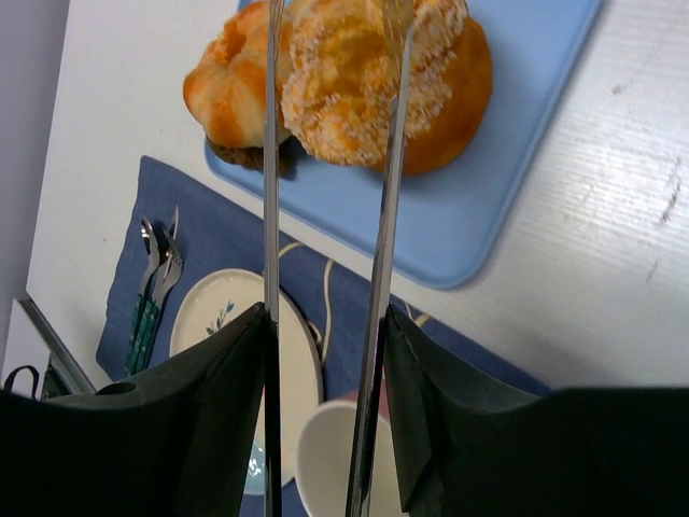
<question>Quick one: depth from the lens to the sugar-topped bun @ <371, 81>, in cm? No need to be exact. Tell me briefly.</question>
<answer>The sugar-topped bun @ <371, 81> sits 25 centimetres from the camera.</answer>
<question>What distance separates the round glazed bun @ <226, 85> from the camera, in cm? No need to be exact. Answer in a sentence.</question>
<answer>From the viewpoint of this photo, the round glazed bun @ <226, 85> is 29 centimetres away.</answer>
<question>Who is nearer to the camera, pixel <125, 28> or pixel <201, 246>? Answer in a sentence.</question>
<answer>Out of pixel <125, 28> and pixel <201, 246>, closest to the camera is pixel <201, 246>.</answer>
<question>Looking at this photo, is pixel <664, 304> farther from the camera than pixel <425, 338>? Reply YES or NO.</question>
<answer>YES</answer>
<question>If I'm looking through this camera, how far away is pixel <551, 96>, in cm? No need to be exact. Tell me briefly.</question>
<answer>The image puts pixel <551, 96> at a depth of 25 centimetres.</answer>
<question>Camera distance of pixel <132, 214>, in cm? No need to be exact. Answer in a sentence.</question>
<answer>From the viewpoint of this photo, pixel <132, 214> is 53 centimetres away.</answer>
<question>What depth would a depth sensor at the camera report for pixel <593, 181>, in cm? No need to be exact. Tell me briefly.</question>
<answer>The distance between the lens and pixel <593, 181> is 24 centimetres.</answer>
